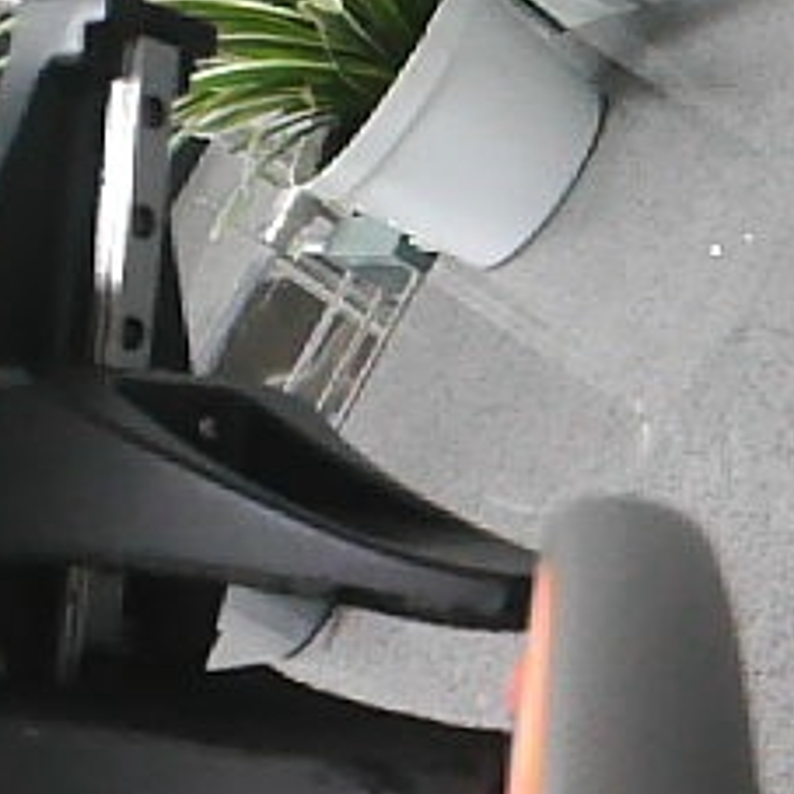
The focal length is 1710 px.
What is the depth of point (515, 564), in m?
0.183
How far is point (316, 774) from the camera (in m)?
0.186
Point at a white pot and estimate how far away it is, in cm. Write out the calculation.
Position in the image: (449, 120)
Endpoints: (409, 235), (545, 23)
Apparent span = sqrt((545 - 409)^2 + (235 - 23)^2) = 252 px
Actual span: about 15.3 cm
Distance from the camera = focal length * actual span / apparent span = 1710 * 15.3 / 252 = 103.8 cm
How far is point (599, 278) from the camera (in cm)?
95.1
